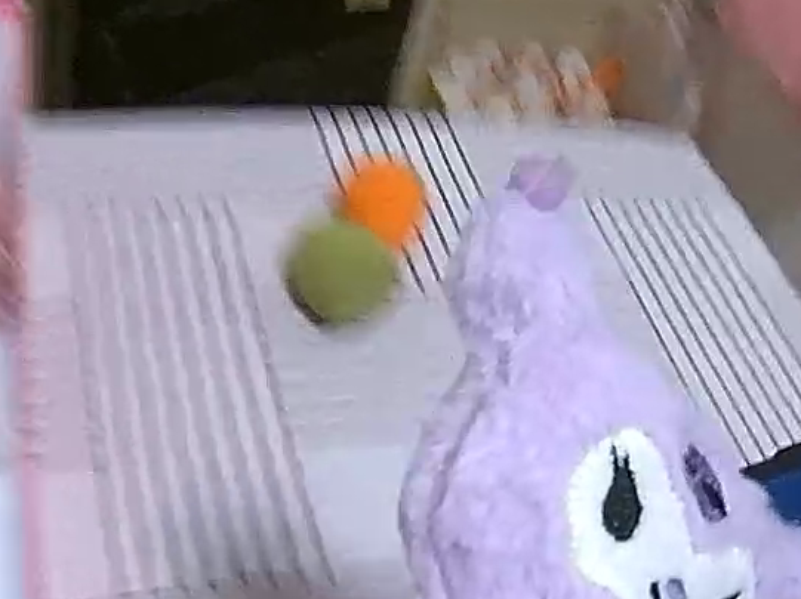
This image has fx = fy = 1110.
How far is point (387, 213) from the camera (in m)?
0.452
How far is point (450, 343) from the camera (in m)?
0.452
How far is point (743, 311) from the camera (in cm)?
52.0
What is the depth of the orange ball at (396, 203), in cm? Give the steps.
True size ≈ 4.0 cm
Edge pixels: (348, 168), (423, 223)
Size in the image = √((423 − 348)² + (223 − 168)²) = 93 px
Depth = focal length × true size / size in the image = 1110 × 4.0 / 93 = 47.7 cm
